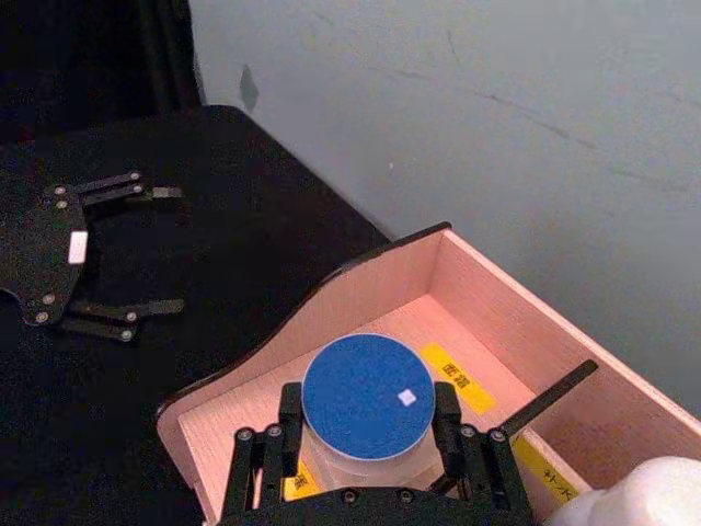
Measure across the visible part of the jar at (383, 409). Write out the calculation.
Physical size ≈ 4.5 cm
Opposite edges: (305, 414), (434, 406)
Size in the image = √((434 - 305)² + (414 - 406)²) = 129 px
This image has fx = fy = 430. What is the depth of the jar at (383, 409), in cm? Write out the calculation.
Depth = focal length × physical size / size in the image = 430 × 4.5 / 129 = 15.0 cm
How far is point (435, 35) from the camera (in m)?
0.327
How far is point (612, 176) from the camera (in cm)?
25.7
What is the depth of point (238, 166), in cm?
57.3
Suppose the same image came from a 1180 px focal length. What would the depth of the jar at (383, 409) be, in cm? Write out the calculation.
Depth = focal length × physical size / size in the image = 1180 × 4.5 / 129 = 41.2 cm
